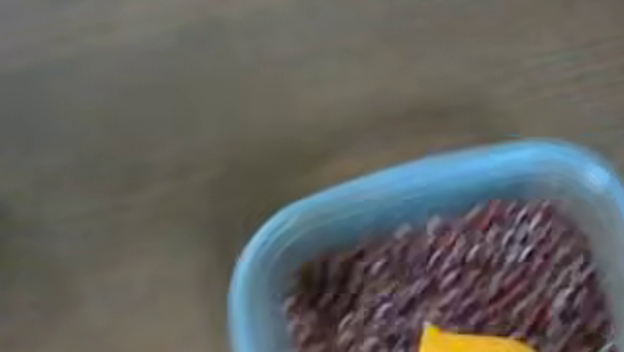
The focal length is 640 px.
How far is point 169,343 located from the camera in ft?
1.065

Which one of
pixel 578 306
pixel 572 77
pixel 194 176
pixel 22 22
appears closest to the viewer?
pixel 578 306

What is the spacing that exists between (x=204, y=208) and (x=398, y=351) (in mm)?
138

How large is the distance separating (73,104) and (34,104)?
0.023 meters

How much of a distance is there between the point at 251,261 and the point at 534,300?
117 millimetres

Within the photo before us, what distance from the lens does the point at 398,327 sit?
256mm

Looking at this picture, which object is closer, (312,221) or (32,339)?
(312,221)

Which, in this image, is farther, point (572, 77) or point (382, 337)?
point (572, 77)

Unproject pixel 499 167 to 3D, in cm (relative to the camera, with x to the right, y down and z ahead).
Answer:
(7.5, -0.4, 24.6)

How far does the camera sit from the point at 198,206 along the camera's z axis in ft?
1.131

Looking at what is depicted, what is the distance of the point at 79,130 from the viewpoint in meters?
0.375

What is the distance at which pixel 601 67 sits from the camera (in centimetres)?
32.0

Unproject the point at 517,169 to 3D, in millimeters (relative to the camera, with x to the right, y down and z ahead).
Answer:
(82, -3, 247)

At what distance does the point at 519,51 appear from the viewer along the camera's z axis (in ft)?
1.092

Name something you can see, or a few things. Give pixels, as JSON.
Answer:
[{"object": "clear tub", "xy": [261, 278]}]

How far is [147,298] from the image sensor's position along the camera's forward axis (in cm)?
33.5

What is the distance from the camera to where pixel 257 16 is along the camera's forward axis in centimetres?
37.4

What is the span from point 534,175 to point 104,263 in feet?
0.731
